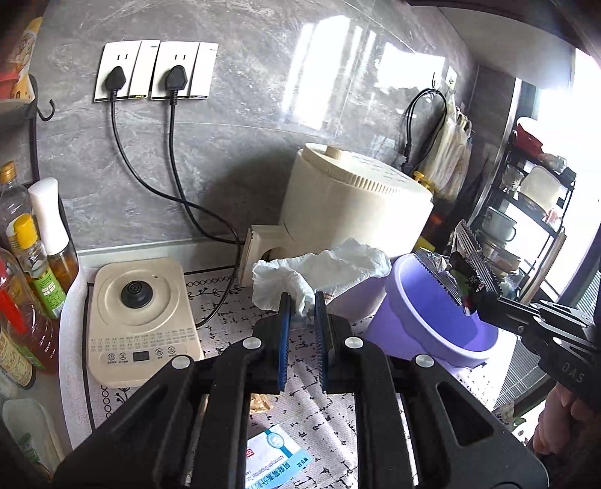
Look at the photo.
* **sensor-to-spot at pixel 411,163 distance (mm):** 592
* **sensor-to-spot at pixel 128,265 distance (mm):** 323
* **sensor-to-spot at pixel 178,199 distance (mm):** 307
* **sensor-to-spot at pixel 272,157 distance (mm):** 392
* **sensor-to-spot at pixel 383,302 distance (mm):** 288
